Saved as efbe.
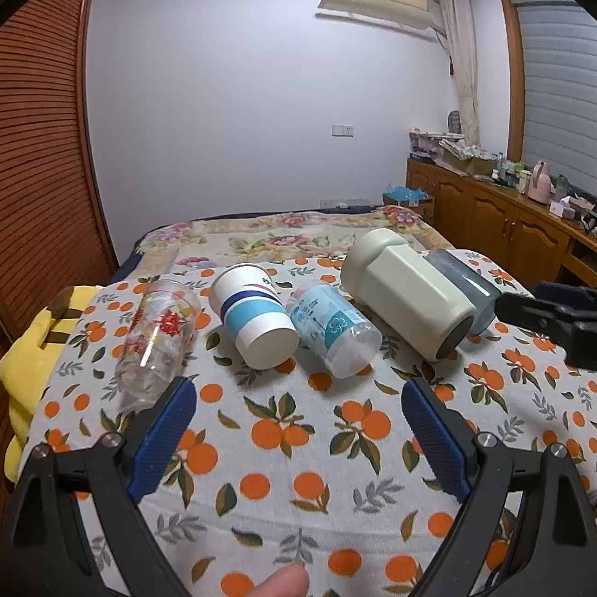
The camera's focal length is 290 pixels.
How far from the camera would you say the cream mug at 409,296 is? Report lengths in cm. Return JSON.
{"answer_cm": 24.4}
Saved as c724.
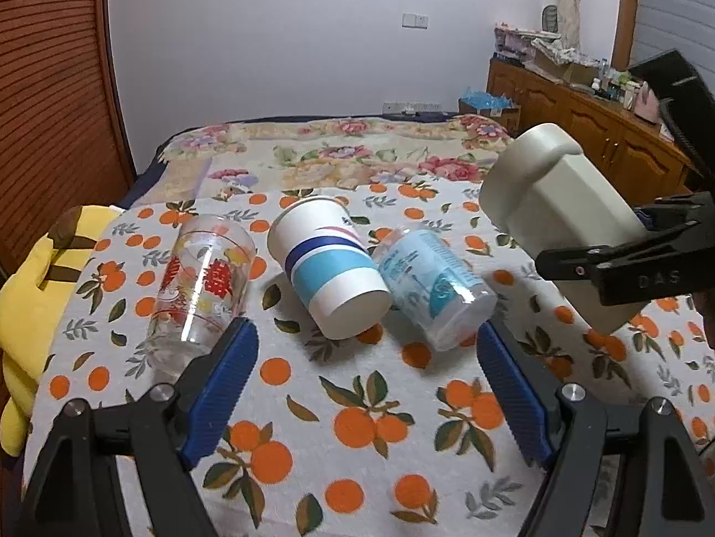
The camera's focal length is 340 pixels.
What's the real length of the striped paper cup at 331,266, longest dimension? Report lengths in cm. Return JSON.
{"answer_cm": 10.2}
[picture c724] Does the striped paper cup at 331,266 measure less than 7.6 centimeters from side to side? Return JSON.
{"answer": true}
